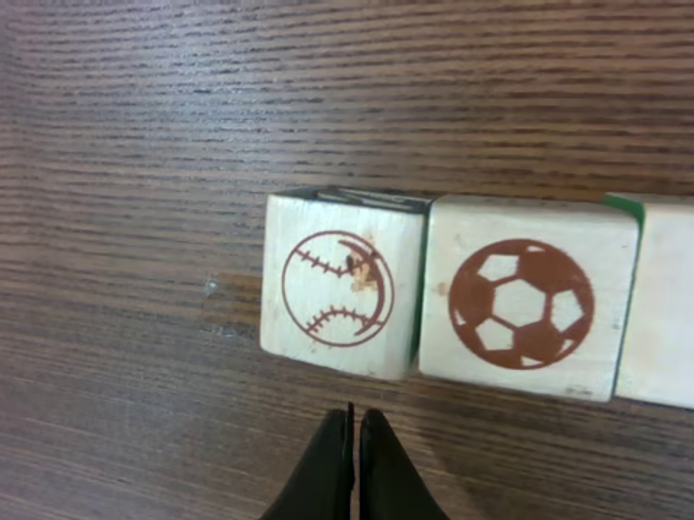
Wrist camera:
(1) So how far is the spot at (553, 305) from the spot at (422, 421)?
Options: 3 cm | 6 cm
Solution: 6 cm
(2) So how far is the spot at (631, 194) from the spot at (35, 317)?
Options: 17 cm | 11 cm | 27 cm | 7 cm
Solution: 17 cm
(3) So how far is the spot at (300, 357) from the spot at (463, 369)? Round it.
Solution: 3 cm.
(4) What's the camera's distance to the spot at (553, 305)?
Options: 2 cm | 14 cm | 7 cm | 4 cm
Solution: 7 cm
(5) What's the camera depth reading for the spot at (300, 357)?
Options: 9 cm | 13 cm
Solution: 9 cm
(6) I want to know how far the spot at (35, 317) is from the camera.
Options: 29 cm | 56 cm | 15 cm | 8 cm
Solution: 15 cm
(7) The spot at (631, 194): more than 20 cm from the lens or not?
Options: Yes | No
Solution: No
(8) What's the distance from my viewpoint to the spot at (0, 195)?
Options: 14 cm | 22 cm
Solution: 14 cm
